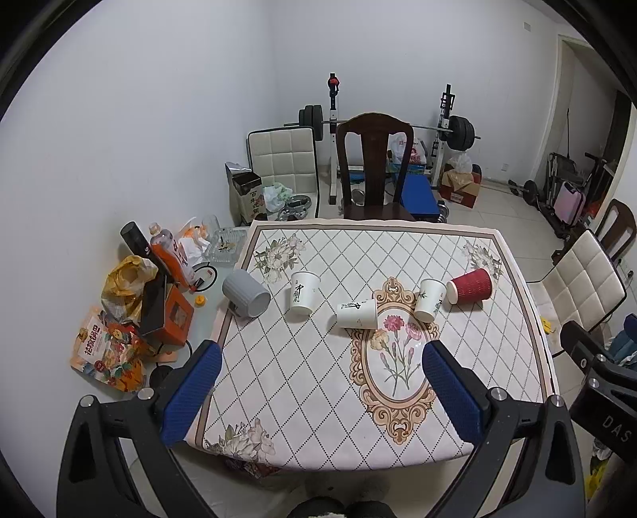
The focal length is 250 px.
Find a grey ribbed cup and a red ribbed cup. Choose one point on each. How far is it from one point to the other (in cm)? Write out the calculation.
Grey ribbed cup: at (246, 293), depth ≈ 55.6 cm
Red ribbed cup: at (470, 286), depth ≈ 53.3 cm
Difference in the image plane ≈ 55.2 cm
Depth difference = 55.6 − 53.3 = 2.3 cm
Total distance = √(difference in the image plane² + depth difference²) = √(55.2² + 2.3²) = 55.2 cm
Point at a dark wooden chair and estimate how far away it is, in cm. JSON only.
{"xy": [374, 167], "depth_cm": 125.1}
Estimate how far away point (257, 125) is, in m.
1.438
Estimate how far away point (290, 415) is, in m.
0.440
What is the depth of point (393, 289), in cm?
62.8
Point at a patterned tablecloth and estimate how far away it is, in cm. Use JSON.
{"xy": [318, 382], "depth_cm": 48.6}
